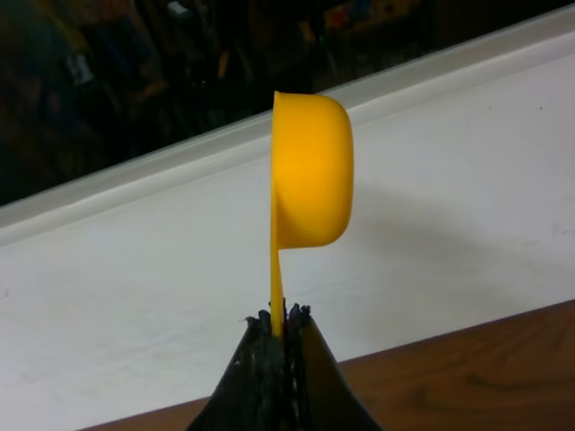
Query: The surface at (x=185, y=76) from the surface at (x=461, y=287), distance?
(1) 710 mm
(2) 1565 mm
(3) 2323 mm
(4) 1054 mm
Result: (4)
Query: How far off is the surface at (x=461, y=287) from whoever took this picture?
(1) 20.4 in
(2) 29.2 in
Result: (1)
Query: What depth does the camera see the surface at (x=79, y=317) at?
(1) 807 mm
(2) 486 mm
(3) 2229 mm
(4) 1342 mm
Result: (2)
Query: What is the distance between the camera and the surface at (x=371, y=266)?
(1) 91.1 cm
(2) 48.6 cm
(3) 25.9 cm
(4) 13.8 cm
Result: (2)
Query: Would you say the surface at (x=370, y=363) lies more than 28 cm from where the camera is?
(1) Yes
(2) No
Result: (1)
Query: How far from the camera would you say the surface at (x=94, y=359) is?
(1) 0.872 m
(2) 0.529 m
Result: (2)
